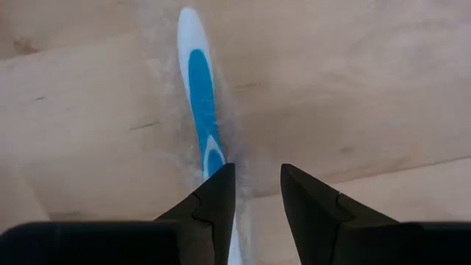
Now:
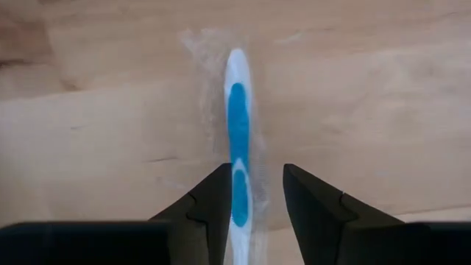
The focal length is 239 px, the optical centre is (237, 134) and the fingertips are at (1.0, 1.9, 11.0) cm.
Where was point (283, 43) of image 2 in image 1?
out of view
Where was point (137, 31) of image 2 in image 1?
out of view
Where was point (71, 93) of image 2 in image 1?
[27, 57]
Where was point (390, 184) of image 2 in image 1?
[403, 135]
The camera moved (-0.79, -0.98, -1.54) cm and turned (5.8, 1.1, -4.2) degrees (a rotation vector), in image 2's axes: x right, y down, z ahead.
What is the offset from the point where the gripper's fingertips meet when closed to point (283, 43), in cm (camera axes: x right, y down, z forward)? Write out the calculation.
Match in image 1: out of view, so can't triangulate
Depth by eye: about 11.9 cm
Right of the camera = (x - centre x) * depth / focal length = (283 - 237) * 11.9 / 239 = 2.3 cm
Down from the camera = (y - centre y) * depth / focal length = (43 - 134) * 11.9 / 239 = -4.5 cm
Offset = (right, down, depth) - fingertips = (2.3, -4.5, 11.9) - (1.0, 1.9, 11.0) = (1.3, -6.4, 0.9) cm
Would the fingertips close on that exact spot? no
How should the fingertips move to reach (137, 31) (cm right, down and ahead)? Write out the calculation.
Match in image 1: out of view, so can't triangulate
Depth by eye: about 11.7 cm
Right of the camera = (x - centre x) * depth / focal length = (137 - 237) * 11.7 / 239 = -4.9 cm
Down from the camera = (y - centre y) * depth / focal length = (31 - 134) * 11.7 / 239 = -5.0 cm
Offset = (right, down, depth) - fingertips = (-4.9, -5.0, 11.7) - (1.0, 1.9, 11.0) = (-5.9, -6.9, 0.7) cm
Would the fingertips close on that exact spot? no
